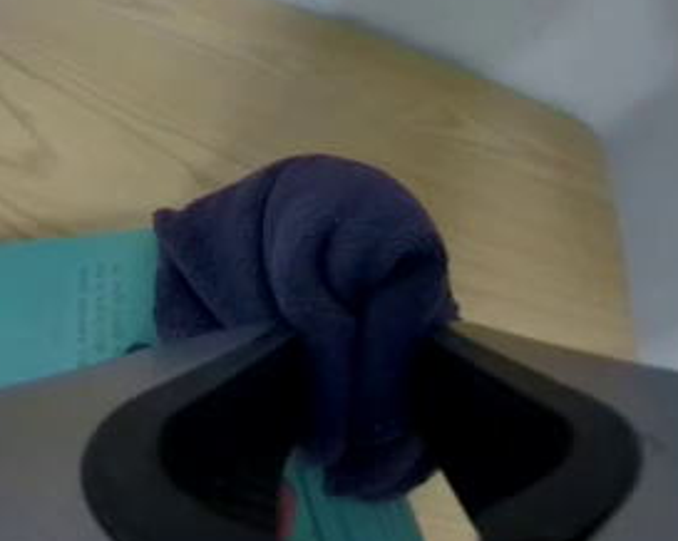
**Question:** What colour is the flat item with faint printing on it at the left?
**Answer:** Teal

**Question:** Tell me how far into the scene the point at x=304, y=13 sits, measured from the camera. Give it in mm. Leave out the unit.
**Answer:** 291

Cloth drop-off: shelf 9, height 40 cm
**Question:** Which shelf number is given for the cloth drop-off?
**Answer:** Shelf 9

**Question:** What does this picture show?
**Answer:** A gripper holds a bunched dark cloth above a wooden surface with a flat teal item lying on it.

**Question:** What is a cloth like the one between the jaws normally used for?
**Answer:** Wiping or drying things

